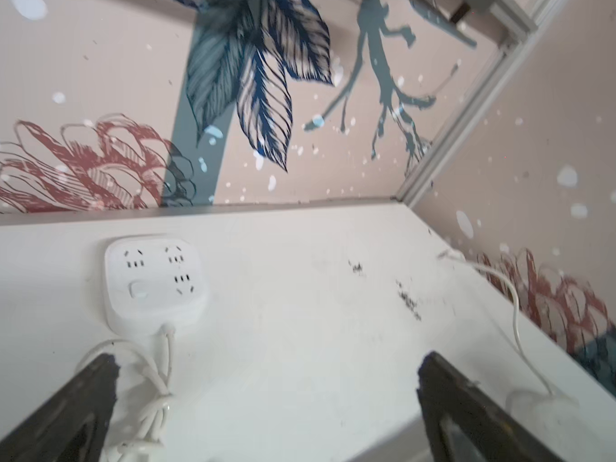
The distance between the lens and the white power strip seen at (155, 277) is 31.0 centimetres.
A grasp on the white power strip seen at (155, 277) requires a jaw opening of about 9.7 centimetres.
